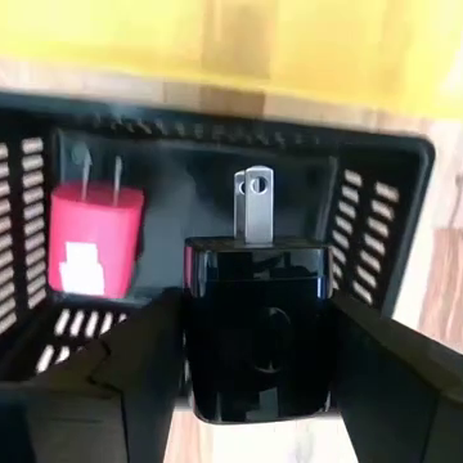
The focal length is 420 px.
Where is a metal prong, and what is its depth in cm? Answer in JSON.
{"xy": [257, 174], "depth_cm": 9.5}
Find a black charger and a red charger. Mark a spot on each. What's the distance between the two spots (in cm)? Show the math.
Black charger: pixel (260, 342), depth ~ 8.8 cm
Red charger: pixel (94, 207), depth ~ 15.7 cm
Gap across the image ~ 6.4 cm
Depth gap = 15.7 - 8.8 = 6.9 cm
Straight-line distance = sqrt(gap across the image**2 + depth gap**2) = sqrt(6.4**2 + 6.9**2) = 9.4 cm
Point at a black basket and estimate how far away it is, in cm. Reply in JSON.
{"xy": [351, 175], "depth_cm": 17.7}
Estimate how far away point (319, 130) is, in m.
0.131
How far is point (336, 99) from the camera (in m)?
0.178
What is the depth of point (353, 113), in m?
0.181
